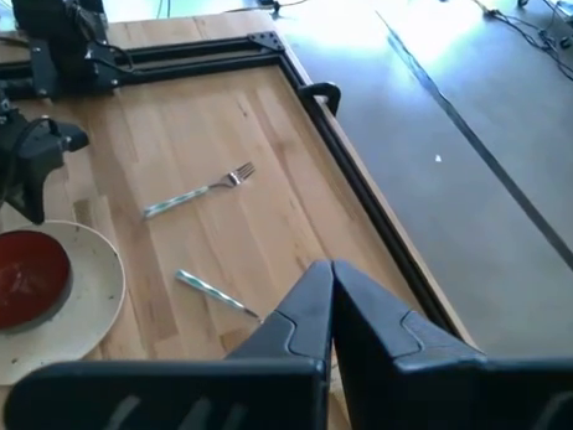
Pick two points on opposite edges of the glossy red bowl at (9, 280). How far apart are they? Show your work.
Actual size ≈ 11.2 cm
Edges: (8, 233), (8, 330)
Size in the image = 330 - 233 = 97 px
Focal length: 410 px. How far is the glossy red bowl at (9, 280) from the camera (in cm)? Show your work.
Distance = focal length * actual size / size in the image = 410 * 11.2 / 97 = 47.3 cm
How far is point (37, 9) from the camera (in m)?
0.545
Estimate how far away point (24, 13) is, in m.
0.546
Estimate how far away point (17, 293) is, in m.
0.456
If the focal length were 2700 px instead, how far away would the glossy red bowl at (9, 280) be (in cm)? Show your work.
Distance = focal length * actual size / size in the image = 2700 * 11.2 / 97 = 311.8 cm
